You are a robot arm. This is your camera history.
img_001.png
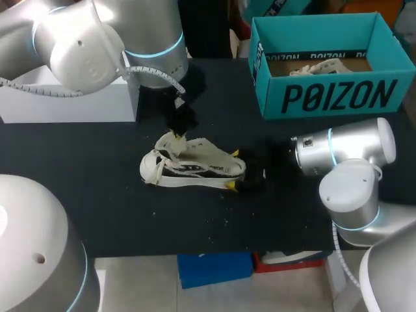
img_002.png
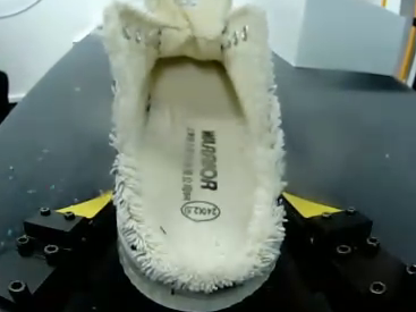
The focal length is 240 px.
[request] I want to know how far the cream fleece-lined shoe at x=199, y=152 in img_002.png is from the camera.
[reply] 13.6 cm.
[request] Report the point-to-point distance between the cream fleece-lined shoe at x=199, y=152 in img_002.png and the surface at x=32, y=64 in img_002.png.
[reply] 179.6 cm.
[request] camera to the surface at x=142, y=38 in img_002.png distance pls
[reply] 13.0 cm.
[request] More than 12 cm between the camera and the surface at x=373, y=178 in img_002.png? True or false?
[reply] True.
